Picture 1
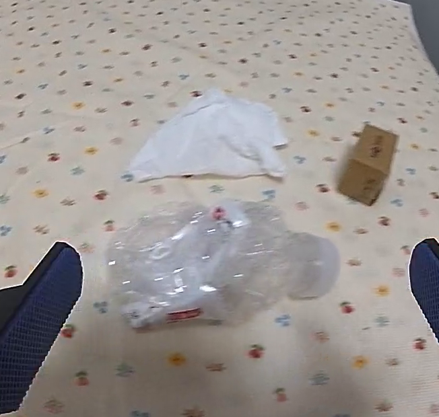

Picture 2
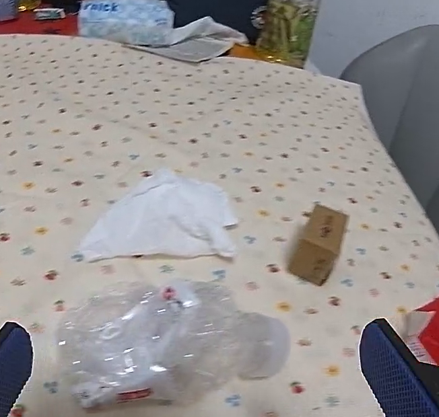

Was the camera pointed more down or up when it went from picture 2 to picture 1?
Down.
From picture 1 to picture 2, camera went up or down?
Up.
